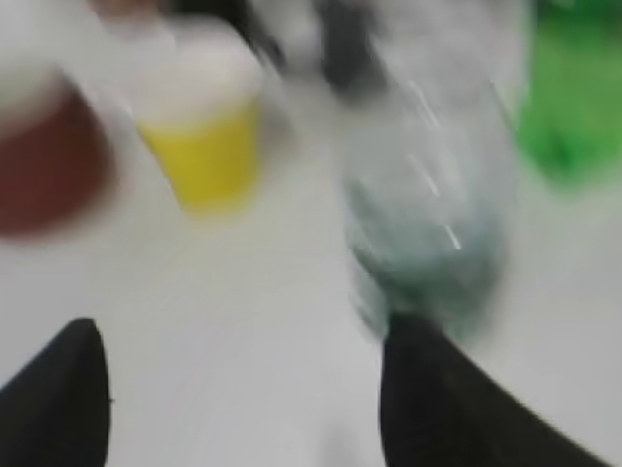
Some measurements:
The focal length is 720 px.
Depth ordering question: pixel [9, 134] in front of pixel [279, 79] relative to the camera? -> Yes.
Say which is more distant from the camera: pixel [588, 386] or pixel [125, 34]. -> pixel [125, 34]
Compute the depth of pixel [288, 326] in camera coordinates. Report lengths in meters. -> 0.318
